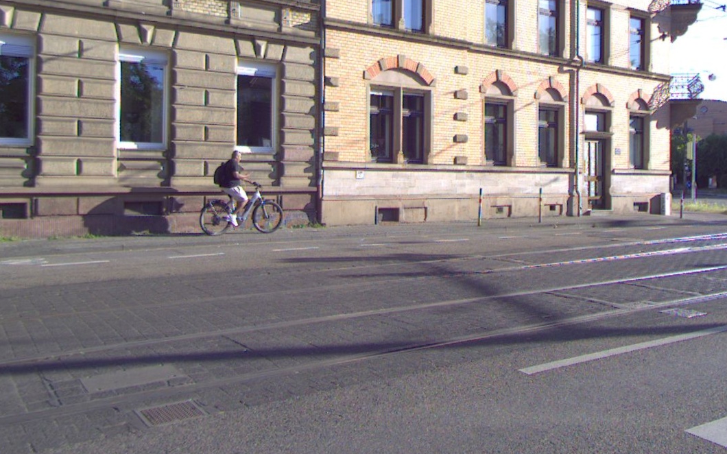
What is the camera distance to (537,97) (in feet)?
70.7

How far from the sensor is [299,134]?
16.8m

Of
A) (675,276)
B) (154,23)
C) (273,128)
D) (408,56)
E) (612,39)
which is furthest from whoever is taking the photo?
(612,39)

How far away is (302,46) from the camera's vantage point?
1660 cm

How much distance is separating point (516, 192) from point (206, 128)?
9988mm

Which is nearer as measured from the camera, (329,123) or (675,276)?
(675,276)

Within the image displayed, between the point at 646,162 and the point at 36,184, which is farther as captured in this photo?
the point at 646,162

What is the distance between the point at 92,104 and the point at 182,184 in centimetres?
245

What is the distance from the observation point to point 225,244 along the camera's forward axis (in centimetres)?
1172

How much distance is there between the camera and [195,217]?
48.3ft

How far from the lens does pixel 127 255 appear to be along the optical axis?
10.2 m

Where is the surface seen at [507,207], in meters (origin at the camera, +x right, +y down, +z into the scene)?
(4.48, -0.59, 20.71)

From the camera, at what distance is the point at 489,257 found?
10.5 m

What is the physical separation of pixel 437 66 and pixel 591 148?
7587 mm

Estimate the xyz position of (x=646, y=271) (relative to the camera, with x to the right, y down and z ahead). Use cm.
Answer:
(376, 58, 881)

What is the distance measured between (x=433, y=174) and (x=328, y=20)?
199 inches

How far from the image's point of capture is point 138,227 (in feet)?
45.0

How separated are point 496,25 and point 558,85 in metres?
2.88

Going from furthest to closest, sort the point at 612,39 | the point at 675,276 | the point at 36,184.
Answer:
the point at 612,39, the point at 36,184, the point at 675,276

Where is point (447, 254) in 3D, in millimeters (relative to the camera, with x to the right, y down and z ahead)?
(1312, 408, 10492)

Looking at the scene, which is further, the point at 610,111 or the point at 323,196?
the point at 610,111

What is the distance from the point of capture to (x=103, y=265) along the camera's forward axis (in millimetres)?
9165

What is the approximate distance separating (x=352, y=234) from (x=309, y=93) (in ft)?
15.8
